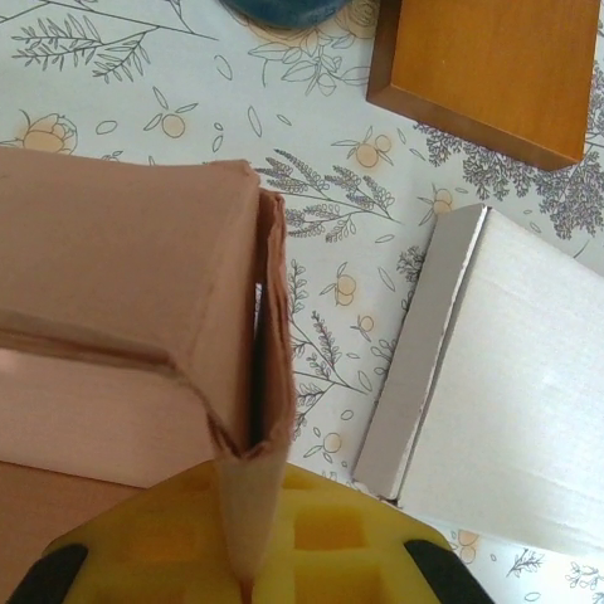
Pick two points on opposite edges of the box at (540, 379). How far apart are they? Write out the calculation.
Actual size ≈ 12.9 cm
Endpoints: (490, 534), (578, 263)
Size in the image = √((578 − 490)² + (534 − 263)²) = 285 px
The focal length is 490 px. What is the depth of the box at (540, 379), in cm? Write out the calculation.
Distance from the camera = focal length × actual size ÷ size in the image = 490 × 12.9 ÷ 285 = 22.2 cm
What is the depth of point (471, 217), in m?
0.210
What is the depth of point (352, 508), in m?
0.071
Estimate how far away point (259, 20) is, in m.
0.202
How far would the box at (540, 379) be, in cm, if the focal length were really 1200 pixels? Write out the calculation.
Distance from the camera = focal length × actual size ÷ size in the image = 1200 × 12.9 ÷ 285 = 54.3 cm
